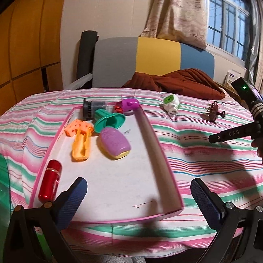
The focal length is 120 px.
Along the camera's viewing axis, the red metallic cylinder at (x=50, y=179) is 13.6 centimetres out.
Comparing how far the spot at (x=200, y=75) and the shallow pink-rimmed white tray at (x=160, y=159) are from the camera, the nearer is the shallow pink-rimmed white tray at (x=160, y=159).
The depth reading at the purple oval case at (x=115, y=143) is 19.7 centimetres.
